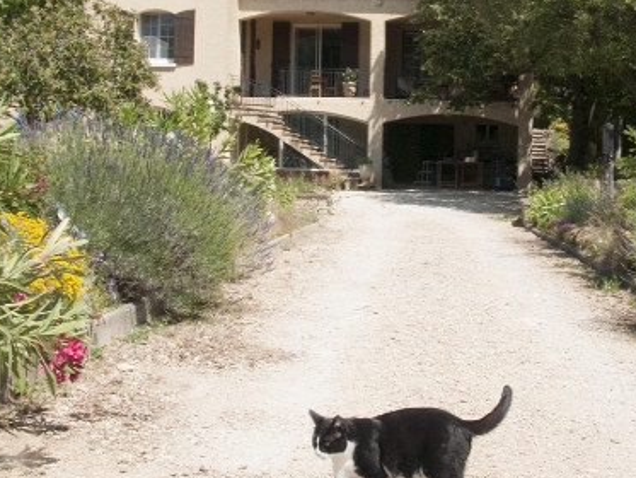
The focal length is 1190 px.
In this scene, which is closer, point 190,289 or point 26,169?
point 26,169

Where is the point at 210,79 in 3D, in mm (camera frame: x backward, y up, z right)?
(-37607, 5052, -3402)

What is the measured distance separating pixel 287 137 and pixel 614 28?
15600 millimetres

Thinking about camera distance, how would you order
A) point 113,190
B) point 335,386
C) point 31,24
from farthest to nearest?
1. point 31,24
2. point 113,190
3. point 335,386

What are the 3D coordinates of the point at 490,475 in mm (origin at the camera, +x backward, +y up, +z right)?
(-6163, -1200, 880)

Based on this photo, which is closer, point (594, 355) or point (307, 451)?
point (307, 451)

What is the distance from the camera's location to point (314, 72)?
38.7 m

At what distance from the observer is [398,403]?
7696 millimetres

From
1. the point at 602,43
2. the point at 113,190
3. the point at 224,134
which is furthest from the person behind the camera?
the point at 224,134

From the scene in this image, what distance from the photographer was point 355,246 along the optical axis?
18942mm

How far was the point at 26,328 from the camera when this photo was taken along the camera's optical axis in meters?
6.30

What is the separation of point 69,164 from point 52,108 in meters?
8.36

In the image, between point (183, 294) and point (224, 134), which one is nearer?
point (183, 294)

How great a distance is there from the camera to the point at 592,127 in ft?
115

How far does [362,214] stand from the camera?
26389 millimetres

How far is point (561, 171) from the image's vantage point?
30193 mm

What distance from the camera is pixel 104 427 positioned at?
7.13 meters

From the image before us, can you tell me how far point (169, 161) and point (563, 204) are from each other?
12492mm

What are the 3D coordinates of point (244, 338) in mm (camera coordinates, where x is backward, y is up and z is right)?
(-10273, -843, -622)

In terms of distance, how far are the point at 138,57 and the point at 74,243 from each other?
13.2 meters

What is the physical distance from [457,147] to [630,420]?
110ft

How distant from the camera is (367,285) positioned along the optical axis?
14.1m

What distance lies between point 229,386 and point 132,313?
2151 millimetres
